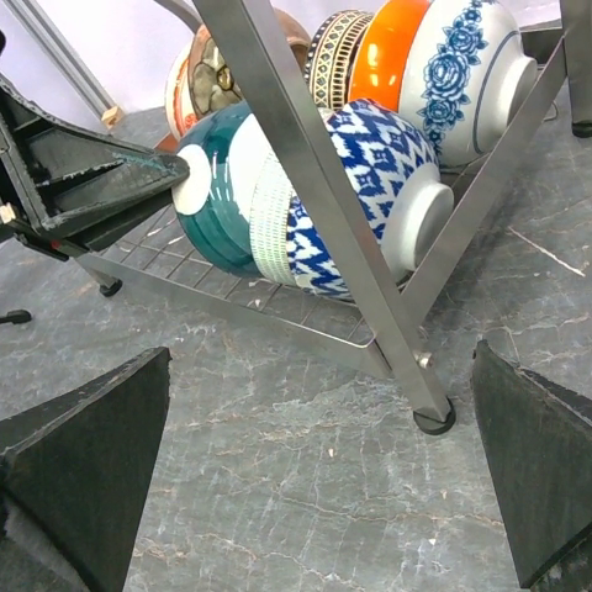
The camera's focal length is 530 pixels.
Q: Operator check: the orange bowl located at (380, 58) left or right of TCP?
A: right
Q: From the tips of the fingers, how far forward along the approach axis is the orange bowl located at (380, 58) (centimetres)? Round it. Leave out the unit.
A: 23
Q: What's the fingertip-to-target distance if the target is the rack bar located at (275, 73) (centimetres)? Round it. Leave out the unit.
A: 9
